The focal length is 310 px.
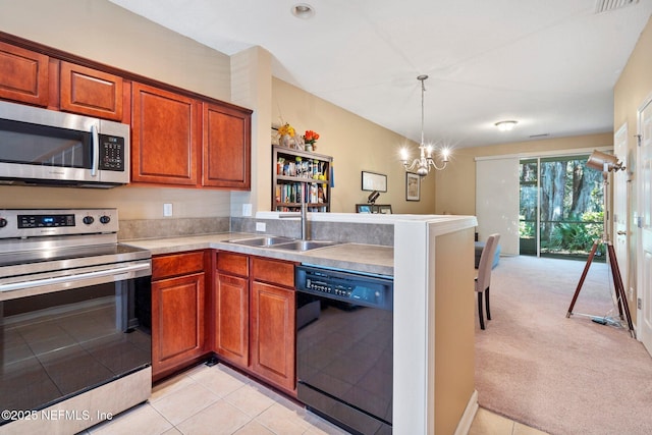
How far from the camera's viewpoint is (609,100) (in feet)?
14.2

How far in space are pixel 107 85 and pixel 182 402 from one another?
2.04 m

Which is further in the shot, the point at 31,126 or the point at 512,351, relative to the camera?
the point at 512,351

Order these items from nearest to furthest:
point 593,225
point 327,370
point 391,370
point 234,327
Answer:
point 391,370
point 327,370
point 234,327
point 593,225

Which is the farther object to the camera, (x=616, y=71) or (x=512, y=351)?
(x=616, y=71)

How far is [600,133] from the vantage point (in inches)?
245

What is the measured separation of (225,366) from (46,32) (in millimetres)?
2540

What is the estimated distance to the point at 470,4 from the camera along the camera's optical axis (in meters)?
2.32

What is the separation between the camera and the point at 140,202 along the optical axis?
2.46m

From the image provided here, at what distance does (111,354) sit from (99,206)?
1.06 metres

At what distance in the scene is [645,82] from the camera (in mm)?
2590

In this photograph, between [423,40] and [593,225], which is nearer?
[423,40]

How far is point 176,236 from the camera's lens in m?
2.62

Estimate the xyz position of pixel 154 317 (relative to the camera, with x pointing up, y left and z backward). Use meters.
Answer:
(-0.63, 1.08, -1.96)

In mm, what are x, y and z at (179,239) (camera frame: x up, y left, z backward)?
(-172, 1123, -2400)

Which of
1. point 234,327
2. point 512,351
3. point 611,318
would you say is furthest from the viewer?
point 611,318

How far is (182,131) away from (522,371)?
3056 millimetres

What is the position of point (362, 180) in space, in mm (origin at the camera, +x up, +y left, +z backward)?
(607, -598, -5168)

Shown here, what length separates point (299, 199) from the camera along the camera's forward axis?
3477 mm

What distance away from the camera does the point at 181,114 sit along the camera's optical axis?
2389 millimetres

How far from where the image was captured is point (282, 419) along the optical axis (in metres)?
1.75

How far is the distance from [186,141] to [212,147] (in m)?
0.21

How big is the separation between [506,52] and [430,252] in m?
2.85
